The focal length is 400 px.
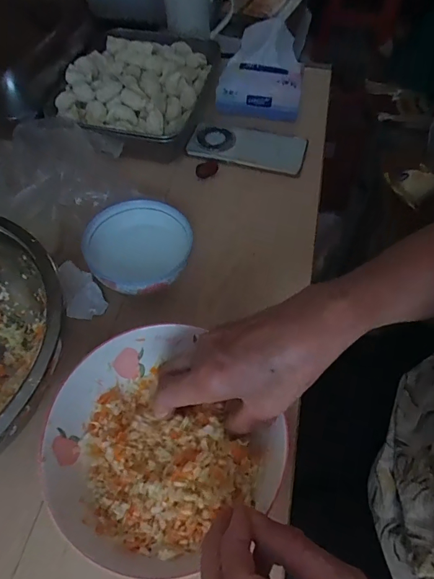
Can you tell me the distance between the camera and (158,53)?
1.875 feet

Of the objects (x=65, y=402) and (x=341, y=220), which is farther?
(x=341, y=220)

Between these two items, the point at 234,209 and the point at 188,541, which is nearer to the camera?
the point at 188,541

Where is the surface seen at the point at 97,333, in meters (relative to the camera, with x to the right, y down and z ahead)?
(-0.121, 0.045, 0.411)

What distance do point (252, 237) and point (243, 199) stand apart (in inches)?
2.15

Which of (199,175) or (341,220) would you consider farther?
(341,220)

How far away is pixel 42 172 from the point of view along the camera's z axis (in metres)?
0.422

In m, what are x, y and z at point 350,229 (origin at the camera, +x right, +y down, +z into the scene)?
(0.419, -0.190, 1.268)

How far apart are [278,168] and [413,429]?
0.354 metres

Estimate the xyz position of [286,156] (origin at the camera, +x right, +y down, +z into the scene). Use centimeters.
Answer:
(9.3, -17.9, 54.4)

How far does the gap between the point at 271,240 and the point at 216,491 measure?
0.285 metres

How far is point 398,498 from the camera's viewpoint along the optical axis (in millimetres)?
335

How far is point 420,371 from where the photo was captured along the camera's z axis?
37.6 centimetres

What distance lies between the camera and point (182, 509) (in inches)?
10.98

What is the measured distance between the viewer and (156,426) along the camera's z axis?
0.323 meters

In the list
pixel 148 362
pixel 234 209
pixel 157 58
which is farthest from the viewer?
pixel 157 58

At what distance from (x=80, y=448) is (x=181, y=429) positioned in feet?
0.274

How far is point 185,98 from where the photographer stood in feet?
1.779

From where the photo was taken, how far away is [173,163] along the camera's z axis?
1.757 ft

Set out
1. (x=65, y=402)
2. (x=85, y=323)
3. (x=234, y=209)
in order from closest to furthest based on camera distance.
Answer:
(x=65, y=402) < (x=85, y=323) < (x=234, y=209)

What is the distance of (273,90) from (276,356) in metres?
0.453

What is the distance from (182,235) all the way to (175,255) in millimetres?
24

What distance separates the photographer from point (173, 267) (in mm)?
402
